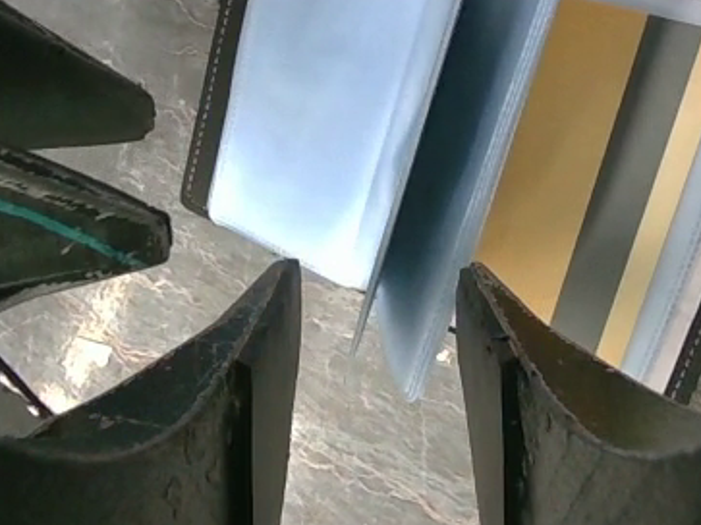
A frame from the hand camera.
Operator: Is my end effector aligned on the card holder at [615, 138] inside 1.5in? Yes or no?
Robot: No
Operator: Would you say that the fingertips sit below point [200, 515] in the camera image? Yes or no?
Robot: No
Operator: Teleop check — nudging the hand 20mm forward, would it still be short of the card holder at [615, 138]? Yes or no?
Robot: Yes
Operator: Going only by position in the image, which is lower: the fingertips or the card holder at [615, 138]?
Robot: The fingertips
